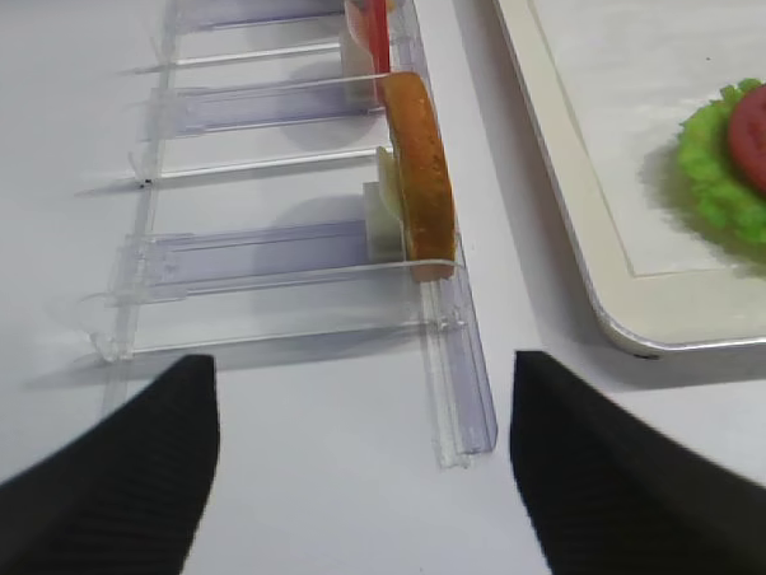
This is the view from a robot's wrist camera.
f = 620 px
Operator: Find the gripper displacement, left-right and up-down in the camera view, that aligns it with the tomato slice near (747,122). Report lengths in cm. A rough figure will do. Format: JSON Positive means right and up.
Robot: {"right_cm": 21, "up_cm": 1}
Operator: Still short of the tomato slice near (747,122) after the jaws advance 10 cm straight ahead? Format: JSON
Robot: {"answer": true}
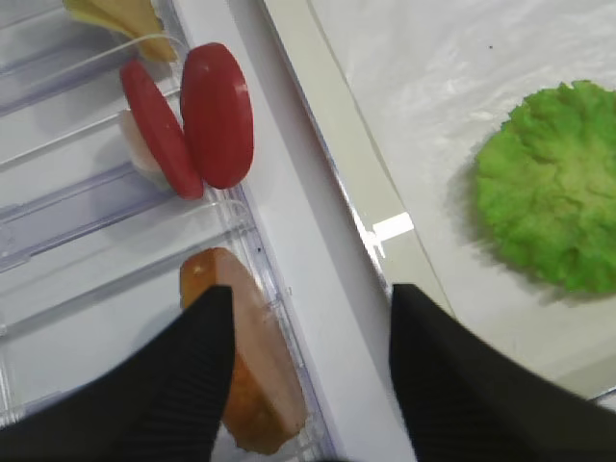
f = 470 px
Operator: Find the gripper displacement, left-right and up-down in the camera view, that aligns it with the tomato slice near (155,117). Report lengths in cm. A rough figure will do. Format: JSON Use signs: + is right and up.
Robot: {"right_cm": -8, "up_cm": 3}
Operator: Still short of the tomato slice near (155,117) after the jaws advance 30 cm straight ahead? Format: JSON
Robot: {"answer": false}
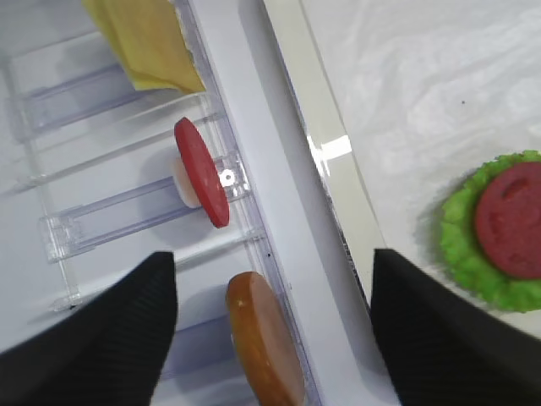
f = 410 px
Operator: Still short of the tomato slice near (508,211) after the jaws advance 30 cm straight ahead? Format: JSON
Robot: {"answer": false}
